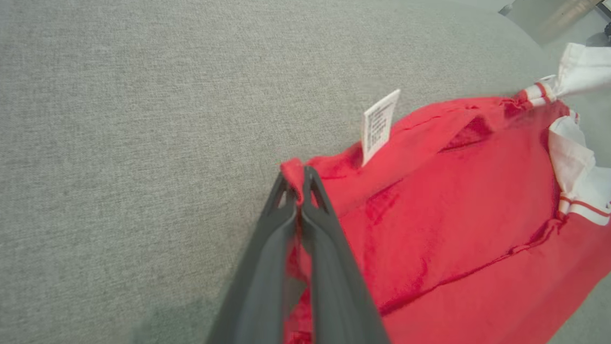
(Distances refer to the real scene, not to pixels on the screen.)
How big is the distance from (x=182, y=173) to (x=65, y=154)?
5.8cm

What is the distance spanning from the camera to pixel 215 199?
0.146 m

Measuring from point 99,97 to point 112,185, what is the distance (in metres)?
0.056

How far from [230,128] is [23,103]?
112 mm

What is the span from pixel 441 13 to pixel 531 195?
9.78 inches

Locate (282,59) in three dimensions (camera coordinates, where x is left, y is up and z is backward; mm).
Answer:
(17, 88, -204)

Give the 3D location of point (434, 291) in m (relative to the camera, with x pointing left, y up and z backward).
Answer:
(-0.079, -0.073, -0.169)

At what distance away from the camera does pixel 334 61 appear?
22.4 cm

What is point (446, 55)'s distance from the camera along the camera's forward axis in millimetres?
295

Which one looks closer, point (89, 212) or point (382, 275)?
point (89, 212)

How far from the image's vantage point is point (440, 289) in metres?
0.171

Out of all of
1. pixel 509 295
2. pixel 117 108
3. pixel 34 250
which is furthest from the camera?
pixel 509 295

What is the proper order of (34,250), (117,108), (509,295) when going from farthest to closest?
(509,295)
(117,108)
(34,250)

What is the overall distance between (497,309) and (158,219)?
21.6cm

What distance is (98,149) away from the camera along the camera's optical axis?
0.133 metres

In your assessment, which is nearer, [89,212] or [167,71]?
[89,212]

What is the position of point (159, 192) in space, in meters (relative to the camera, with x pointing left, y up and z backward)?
(0.077, -0.011, -0.136)

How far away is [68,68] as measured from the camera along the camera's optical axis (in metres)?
0.143

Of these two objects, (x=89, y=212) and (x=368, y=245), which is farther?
(x=368, y=245)

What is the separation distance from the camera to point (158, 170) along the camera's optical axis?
0.140 metres

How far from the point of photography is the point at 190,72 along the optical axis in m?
0.171

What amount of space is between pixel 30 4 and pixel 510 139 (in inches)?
15.55

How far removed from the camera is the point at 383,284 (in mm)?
158
